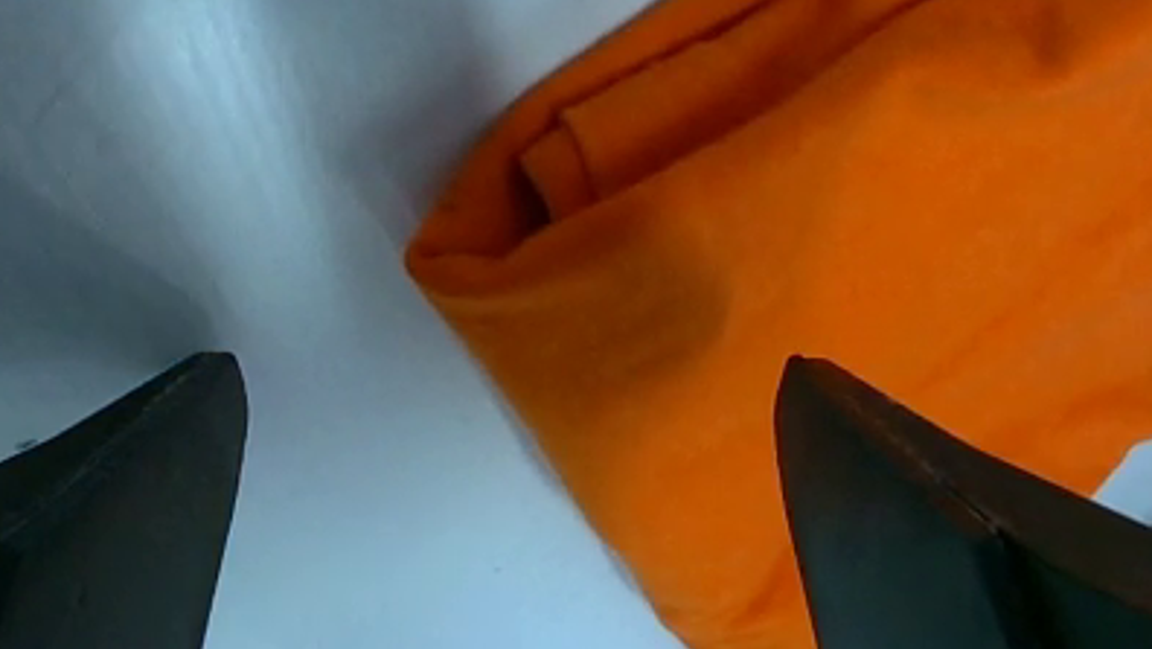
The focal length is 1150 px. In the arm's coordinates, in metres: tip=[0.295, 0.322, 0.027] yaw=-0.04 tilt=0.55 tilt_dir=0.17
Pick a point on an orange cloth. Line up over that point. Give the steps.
Orange cloth: pixel (1010, 138)
Going straight down, the gripper lands at: (479, 340)
Offset right in the image ≈ 0.084 m
Offset up in the image ≈ 0.006 m
Image right, in the arm's axes = (cos(yaw), sin(yaw)) = (cos(-0.04), sin(-0.04)) = (0.999, -0.040)
Image up, in the arm's axes = (-sin(yaw), cos(yaw)) = (0.040, 0.999)
Move = offset right × image right + offset up × image up = 0.084 × (0.999, -0.040) + 0.006 × (0.040, 0.999) = (0.084, 0.003) m
New position = tip + move = (0.295, 0.322) + (0.084, 0.003) = (0.379, 0.325) m
Distance to move = √(0.084² + 0.003²) = 0.084 m
Lined up already (within 0.02 m)? 0.084 ≥ 0.02, so no
